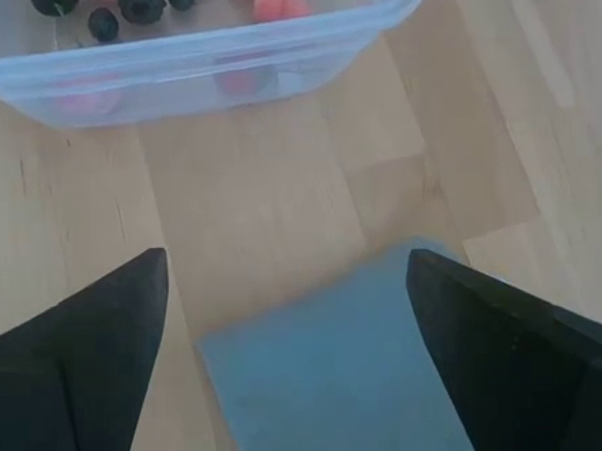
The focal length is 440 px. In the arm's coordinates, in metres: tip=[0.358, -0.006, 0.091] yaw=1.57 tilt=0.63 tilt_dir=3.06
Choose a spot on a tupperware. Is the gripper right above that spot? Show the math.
Tupperware: pixel (154, 56)
Spot straight below the gripper: (260, 302)
Error right in the picture ~ -0.040 m
Error up in the picture ~ 0.072 m
Picture right, in the arm's axes = (cos(yaw), sin(yaw)) = (cos(1.57), sin(1.57)) = (0.001, 1.000)
Picture up, in the arm's axes = (-sin(yaw), cos(yaw)) = (-1.000, 0.001)
Move = error right * picture right + error up * picture up = -0.040 * (0.001, 1.000) + 0.072 * (-1.000, 0.001) = (-0.072, -0.040) m
Target = tip + move = (0.358, -0.006) + (-0.072, -0.040) = (0.286, -0.046) m
Length of the move = sqrt((-0.072)**2 + (-0.040)**2) = 0.082 m
Lined up (within 0.02 m)? 0.082 >= 0.02, so no
